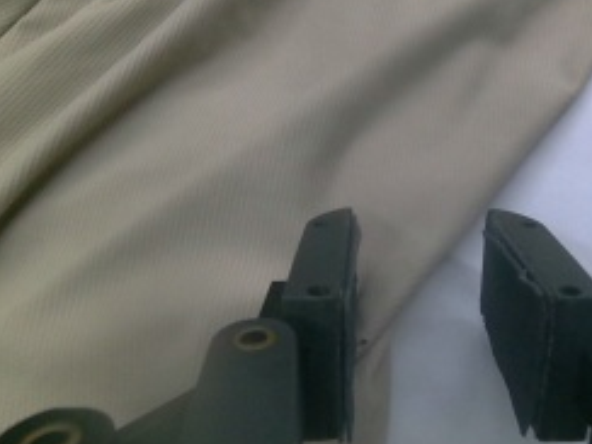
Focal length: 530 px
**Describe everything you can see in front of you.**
A beige, finely ribbed cloth with soft folds covers most of the view, and its edge runs diagonally across a pale white surface on the right. Two dark gripper fingers stand apart at the bottom, with dark linkage parts and brass-coloured rings at the lower left.

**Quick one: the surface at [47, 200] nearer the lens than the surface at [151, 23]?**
Yep.

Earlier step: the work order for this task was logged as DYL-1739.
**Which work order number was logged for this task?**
The work order was logged as DYL-1739.

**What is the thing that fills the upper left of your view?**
It is a piece of beige or khaki fabric with fine ribbed lines and some folds.

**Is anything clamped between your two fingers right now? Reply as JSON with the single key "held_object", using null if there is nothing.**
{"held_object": null}

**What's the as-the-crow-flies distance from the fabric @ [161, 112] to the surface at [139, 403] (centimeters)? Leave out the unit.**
7.2

